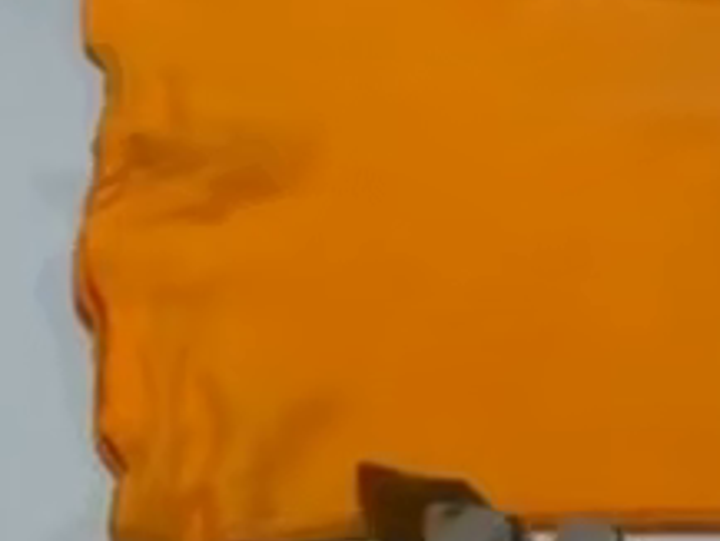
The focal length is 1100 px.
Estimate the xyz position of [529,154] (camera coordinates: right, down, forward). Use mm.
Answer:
(56, -41, 408)

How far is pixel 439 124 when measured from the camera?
419 mm

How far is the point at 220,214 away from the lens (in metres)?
0.331

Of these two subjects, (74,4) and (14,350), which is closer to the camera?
(14,350)

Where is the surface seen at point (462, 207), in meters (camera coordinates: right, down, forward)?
(0.030, -0.020, 0.364)

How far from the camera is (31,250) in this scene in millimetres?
308

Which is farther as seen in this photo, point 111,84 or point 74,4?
point 74,4

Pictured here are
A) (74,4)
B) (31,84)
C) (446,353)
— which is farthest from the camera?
(74,4)

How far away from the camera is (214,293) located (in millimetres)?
295

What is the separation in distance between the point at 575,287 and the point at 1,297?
0.162m

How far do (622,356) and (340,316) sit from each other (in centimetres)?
7.2

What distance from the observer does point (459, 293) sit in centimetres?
32.0

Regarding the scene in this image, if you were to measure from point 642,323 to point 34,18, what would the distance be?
10.95 inches

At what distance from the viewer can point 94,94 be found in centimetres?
40.3

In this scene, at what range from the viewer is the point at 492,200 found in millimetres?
373

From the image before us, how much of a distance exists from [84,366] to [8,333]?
0.075 ft

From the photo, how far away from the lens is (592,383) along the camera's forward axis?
29.5 centimetres

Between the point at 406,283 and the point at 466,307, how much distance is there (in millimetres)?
17

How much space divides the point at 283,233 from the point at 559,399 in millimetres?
91

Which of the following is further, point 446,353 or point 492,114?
point 492,114

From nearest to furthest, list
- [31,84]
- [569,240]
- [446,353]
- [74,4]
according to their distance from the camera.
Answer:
[446,353]
[569,240]
[31,84]
[74,4]

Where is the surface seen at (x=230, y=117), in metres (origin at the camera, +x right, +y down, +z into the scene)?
(-0.046, -0.054, 0.388)

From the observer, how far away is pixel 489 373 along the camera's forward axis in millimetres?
290
